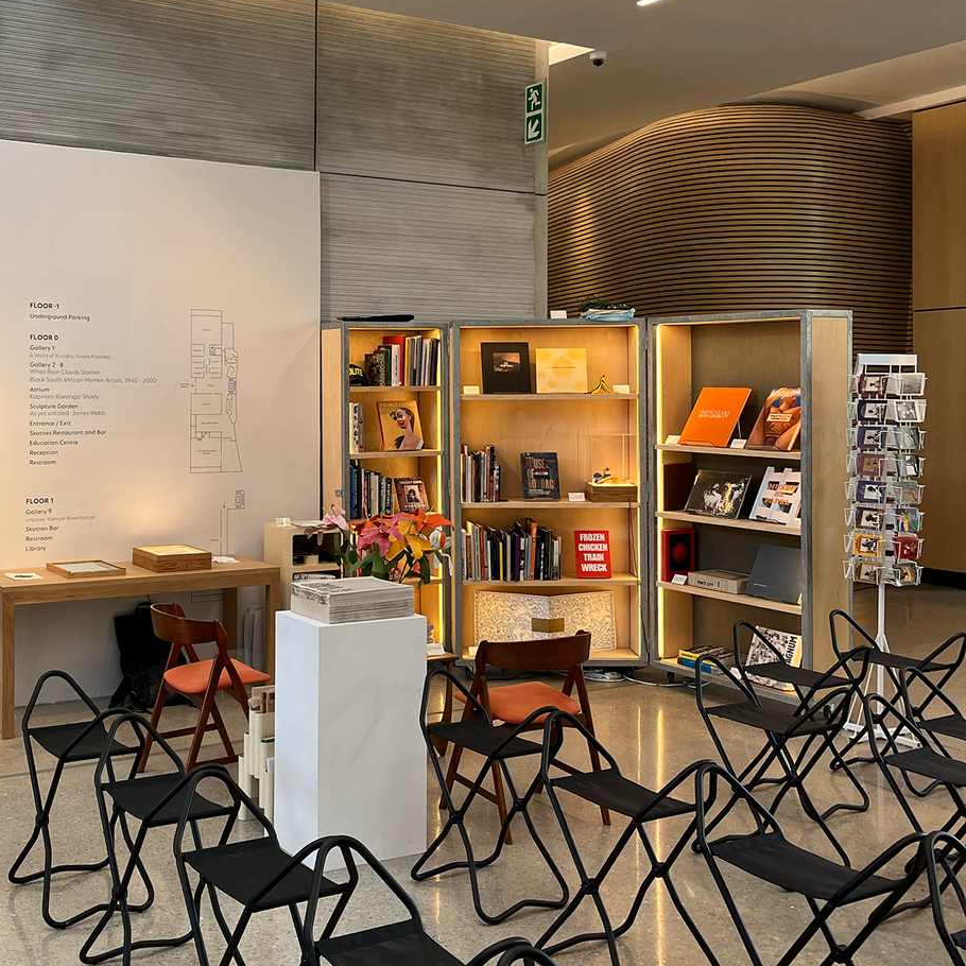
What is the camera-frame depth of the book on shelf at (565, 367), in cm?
766.0
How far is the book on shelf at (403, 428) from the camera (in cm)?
765.2
